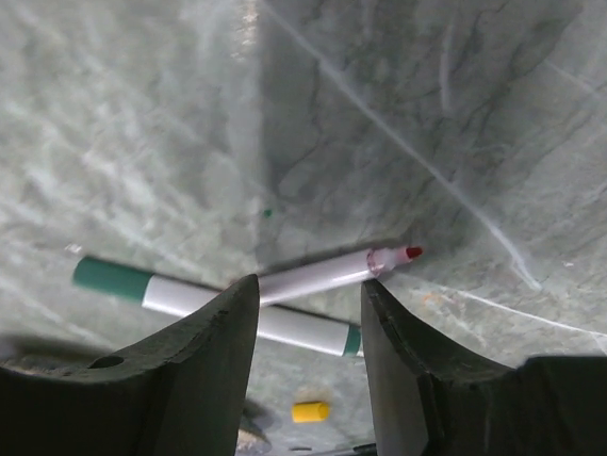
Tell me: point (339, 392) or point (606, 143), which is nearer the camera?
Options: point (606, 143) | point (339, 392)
point (606, 143)
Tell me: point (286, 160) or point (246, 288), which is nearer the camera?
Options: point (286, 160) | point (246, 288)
point (286, 160)
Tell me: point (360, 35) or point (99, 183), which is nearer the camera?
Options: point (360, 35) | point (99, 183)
point (360, 35)
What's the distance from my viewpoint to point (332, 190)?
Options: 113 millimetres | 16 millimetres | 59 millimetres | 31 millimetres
113 millimetres
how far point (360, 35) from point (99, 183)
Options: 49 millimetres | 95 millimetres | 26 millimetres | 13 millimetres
95 millimetres
